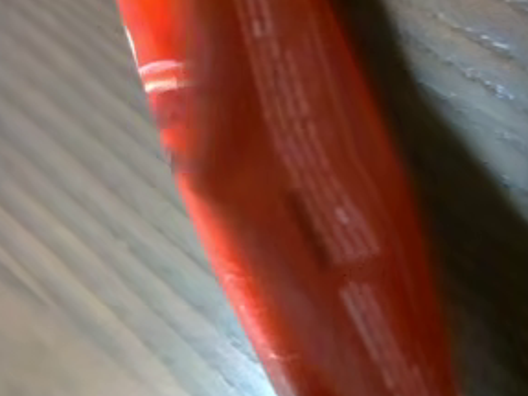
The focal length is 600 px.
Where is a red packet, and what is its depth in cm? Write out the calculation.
Position in the image: (293, 188)
Opposite edges: (235, 309), (420, 226)
Apparent size = √((420 - 235)² + (309 - 226)²) = 203 px
Real size ≈ 2.7 cm
Depth = focal length · real size / apparent size = 600 · 2.7 / 203 = 8.0 cm
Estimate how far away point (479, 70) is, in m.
0.079
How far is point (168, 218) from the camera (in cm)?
11.3
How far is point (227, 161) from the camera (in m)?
0.072
